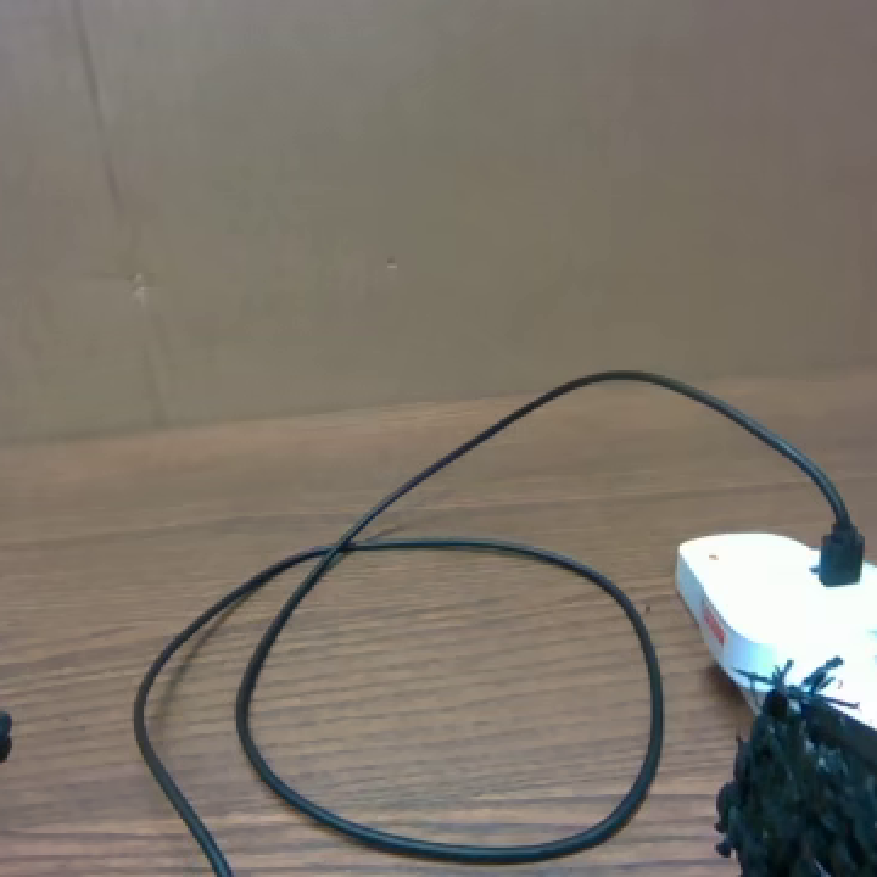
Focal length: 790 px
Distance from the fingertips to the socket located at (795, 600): 262 millimetres.
